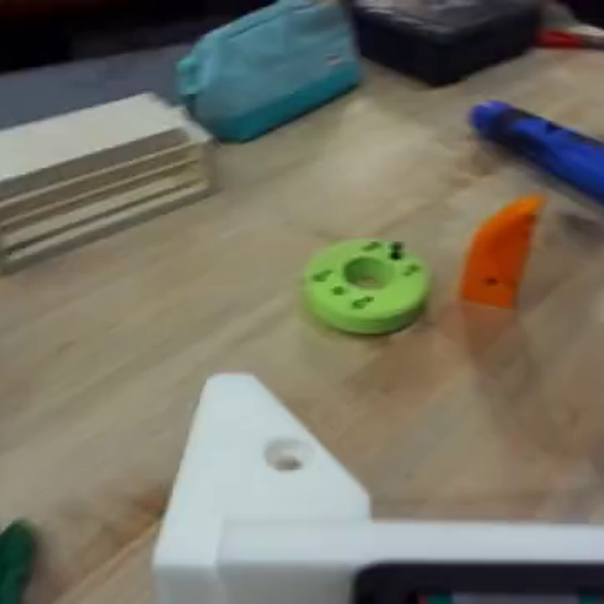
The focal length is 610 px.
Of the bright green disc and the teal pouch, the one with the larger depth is the teal pouch.
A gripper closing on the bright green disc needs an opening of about 87 millimeters.
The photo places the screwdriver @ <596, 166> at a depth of 544 millimeters.
